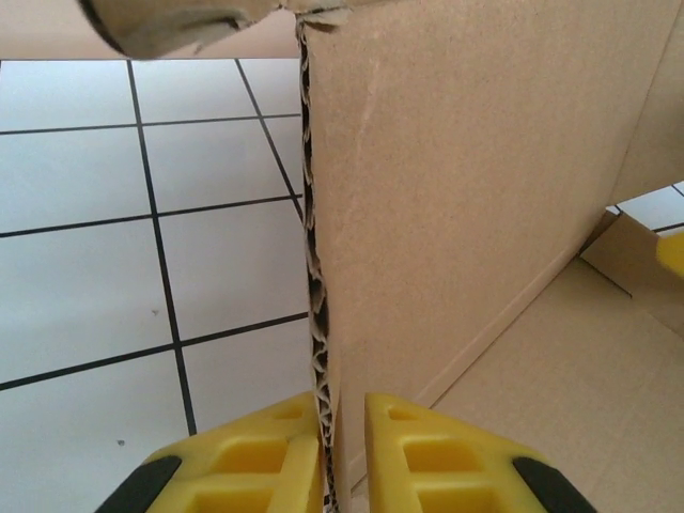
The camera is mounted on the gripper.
Query: Looking at this photo, what's the depth of the surface at (x=184, y=295)?
Result: 10.1in.
Query: Looking at this photo, what's the depth of the surface at (x=254, y=315)?
Result: 10.1in.
Query: Looking at this photo, what's the depth of the surface at (x=78, y=112)?
Result: 13.2in.
Query: Looking at this photo, what's the depth of the surface at (x=260, y=115)?
Result: 14.8in.
Query: Looking at this photo, what's the depth of the surface at (x=151, y=203)?
Result: 11.5in.
Query: Looking at this photo, what's the depth of the surface at (x=129, y=324)?
Result: 9.4in.
Query: What's the range from the camera to the surface at (x=50, y=254)?
Result: 10.0in.
Query: What's the straight distance from the surface at (x=184, y=295) over to the surface at (x=254, y=315)?
Result: 1.8in.
